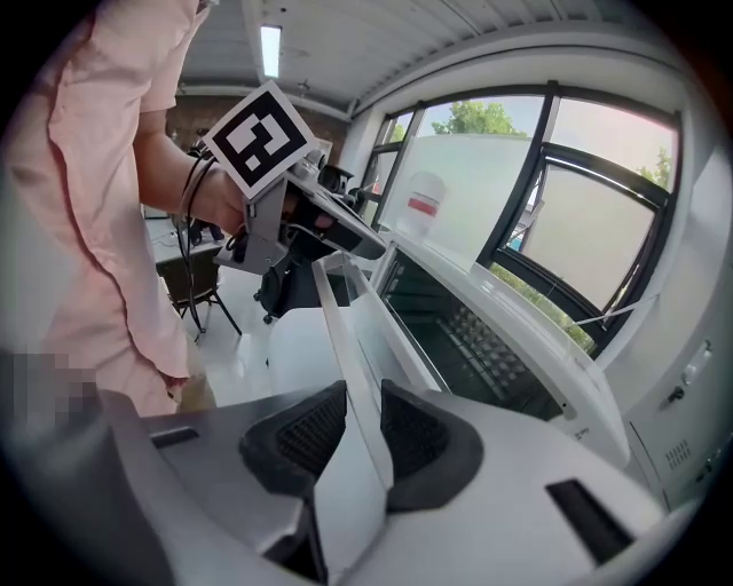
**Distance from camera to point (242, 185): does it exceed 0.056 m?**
yes

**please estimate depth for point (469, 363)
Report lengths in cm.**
36.4 cm.

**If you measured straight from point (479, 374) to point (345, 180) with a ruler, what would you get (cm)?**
My estimate is 119.5 cm.

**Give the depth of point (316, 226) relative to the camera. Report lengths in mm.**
147 mm.

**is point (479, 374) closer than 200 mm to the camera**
no

